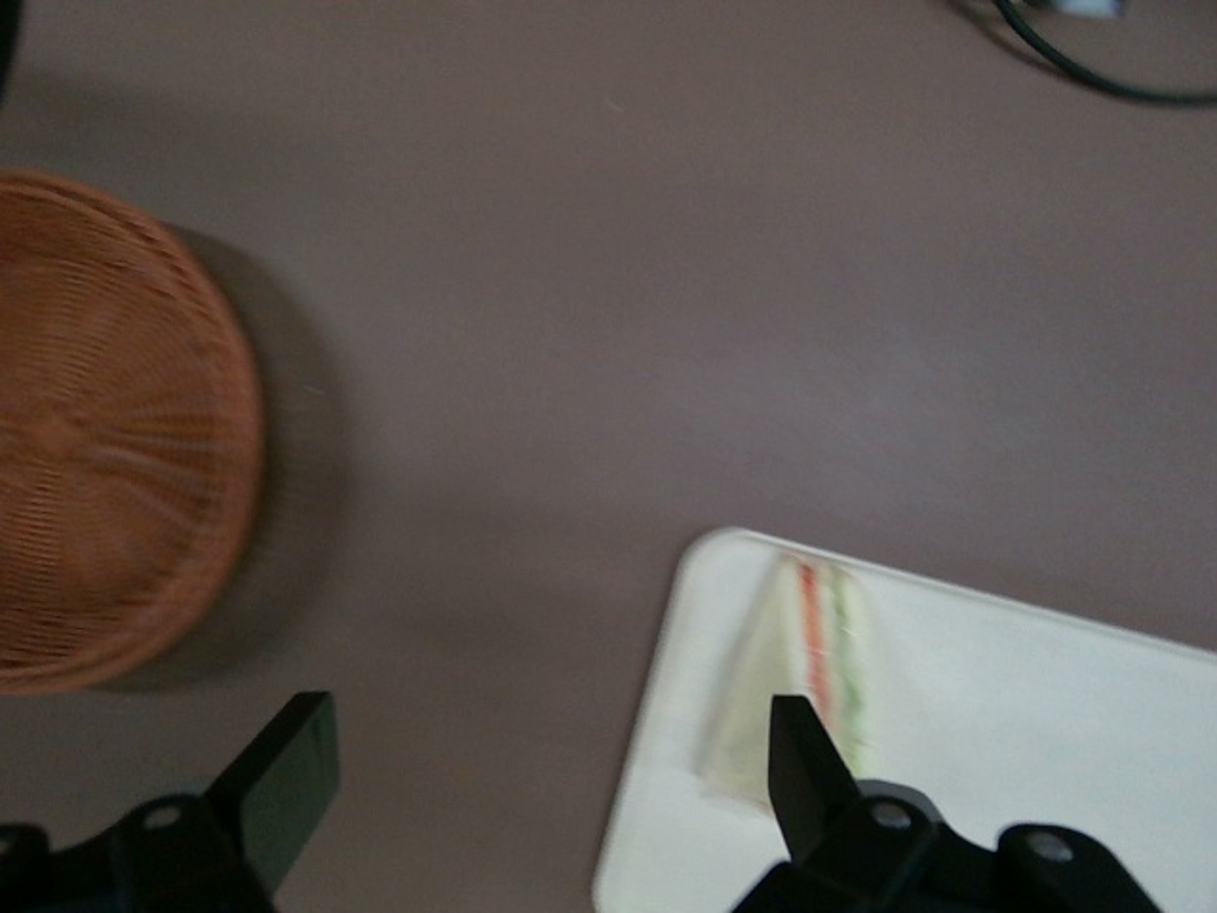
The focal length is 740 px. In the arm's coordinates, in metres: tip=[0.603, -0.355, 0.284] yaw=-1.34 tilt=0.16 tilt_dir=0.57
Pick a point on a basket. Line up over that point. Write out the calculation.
Basket: pixel (96, 419)
Where the gripper would land: (618, 547)
Error right in the image ≈ -0.314 m
Error up in the image ≈ 0.083 m
Image right, in the arm's axes = (cos(yaw), sin(yaw)) = (cos(-1.34), sin(-1.34)) = (0.229, -0.973)
Image up, in the arm's axes = (-sin(yaw), cos(yaw)) = (0.973, 0.229)
Move = error right × image right + error up × image up = -0.314 × (0.229, -0.973) + 0.083 × (0.973, 0.229) = (0.009, 0.325) m
Goal = tip + move = (0.603, -0.355) + (0.009, 0.325) = (0.612, -0.030) m
Distance to move = √(0.009² + 0.325²) = 0.325 m
Lined up before the move (within 0.02 m)? 0.325 ≥ 0.02, so no
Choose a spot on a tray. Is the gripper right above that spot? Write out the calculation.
Tray: pixel (1027, 761)
Where the gripper would land: (618, 547)
Error right in the image ≈ 0.242 m
Error up in the image ≈ -0.130 m
Image right, in the arm's axes = (cos(yaw), sin(yaw)) = (cos(-1.34), sin(-1.34)) = (0.229, -0.973)
Image up, in the arm's axes = (-sin(yaw), cos(yaw)) = (0.973, 0.229)
Move = error right × image right + error up × image up = 0.242 × (0.229, -0.973) + (-0.130) × (0.973, 0.229) = (-0.071, -0.265) m
Goal = tip + move = (0.603, -0.355) + (-0.071, -0.265) = (0.532, -0.620) m
Distance to move = √((-0.071)² + (-0.265)²) = 0.274 m
Lined up (within 0.02 m)? 0.274 ≥ 0.02, so no
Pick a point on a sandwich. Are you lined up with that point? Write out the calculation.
Sandwich: pixel (812, 647)
Where the gripper would land: (618, 547)
Error right in the image ≈ 0.116 m
Error up in the image ≈ -0.061 m
Image right, in the arm's axes = (cos(yaw), sin(yaw)) = (cos(-1.34), sin(-1.34)) = (0.229, -0.973)
Image up, in the arm's axes = (-sin(yaw), cos(yaw)) = (0.973, 0.229)
Move = error right × image right + error up × image up = 0.116 × (0.229, -0.973) + (-0.061) × (0.973, 0.229) = (-0.033, -0.127) m
Goal = tip + move = (0.603, -0.355) + (-0.033, -0.127) = (0.570, -0.482) m
Distance to move = √((-0.033)² + (-0.127)²) = 0.131 m
Lined up (within 0.02 m)? 0.131 ≥ 0.02, so no
